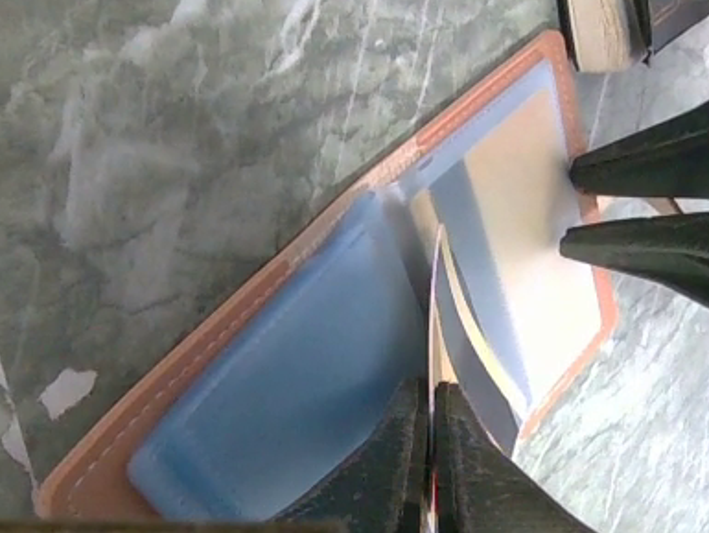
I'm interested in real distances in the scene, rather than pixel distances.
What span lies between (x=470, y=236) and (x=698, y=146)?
0.188ft

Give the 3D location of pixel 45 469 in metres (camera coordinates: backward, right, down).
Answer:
(-0.122, -0.050, 0.033)

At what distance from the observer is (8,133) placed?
0.110m

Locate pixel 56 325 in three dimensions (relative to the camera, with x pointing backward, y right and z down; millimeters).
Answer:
(-119, -47, 9)

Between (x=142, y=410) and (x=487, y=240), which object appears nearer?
(x=142, y=410)

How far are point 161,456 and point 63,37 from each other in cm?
6.9

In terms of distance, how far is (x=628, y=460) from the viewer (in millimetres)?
278

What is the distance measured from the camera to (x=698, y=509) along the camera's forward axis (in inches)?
13.87

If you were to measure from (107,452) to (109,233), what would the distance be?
3.7 cm

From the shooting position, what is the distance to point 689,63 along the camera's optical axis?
0.807 feet

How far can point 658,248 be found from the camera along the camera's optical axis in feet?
0.534

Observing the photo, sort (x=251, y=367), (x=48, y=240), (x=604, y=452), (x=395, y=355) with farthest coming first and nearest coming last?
(x=604, y=452) → (x=395, y=355) → (x=251, y=367) → (x=48, y=240)

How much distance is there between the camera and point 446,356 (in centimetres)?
17.6

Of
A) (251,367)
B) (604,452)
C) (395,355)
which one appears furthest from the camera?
(604,452)

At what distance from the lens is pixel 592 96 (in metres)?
0.208

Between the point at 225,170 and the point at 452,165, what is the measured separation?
57 mm

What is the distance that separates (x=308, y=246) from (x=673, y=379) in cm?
21.1

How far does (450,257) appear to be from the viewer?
0.568 ft

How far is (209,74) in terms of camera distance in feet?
0.420

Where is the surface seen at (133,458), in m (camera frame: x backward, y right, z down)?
(-0.127, -0.038, 0.033)

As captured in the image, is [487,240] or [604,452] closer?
[487,240]

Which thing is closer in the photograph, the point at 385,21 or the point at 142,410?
the point at 142,410
